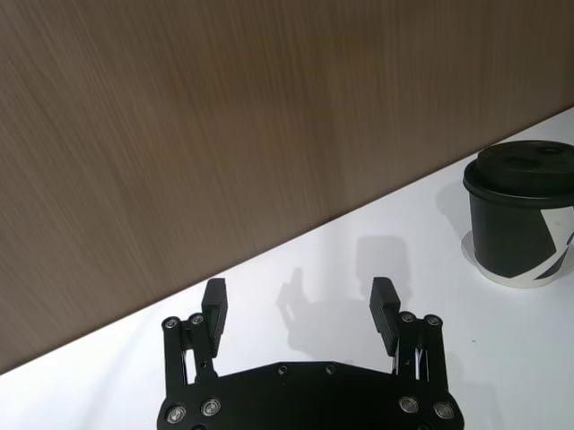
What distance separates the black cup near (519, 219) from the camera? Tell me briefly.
Maybe 25.5 cm.
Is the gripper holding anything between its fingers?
No, nothing
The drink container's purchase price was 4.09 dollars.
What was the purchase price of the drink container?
4.09 dollars
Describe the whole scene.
A black gripper with two open fingers reaches over a white surface from the bottom of the view. A dark cup with a lid and some white on its side stands at the right edge. A brown panel with a wood-like grain fills the upper part of the background.
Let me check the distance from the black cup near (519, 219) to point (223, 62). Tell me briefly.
About 27.6 cm, straight-line.
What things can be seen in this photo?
Lidded cup, wood-grain panel, white surface, gripper
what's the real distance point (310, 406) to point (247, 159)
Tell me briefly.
roughly 29.1 cm
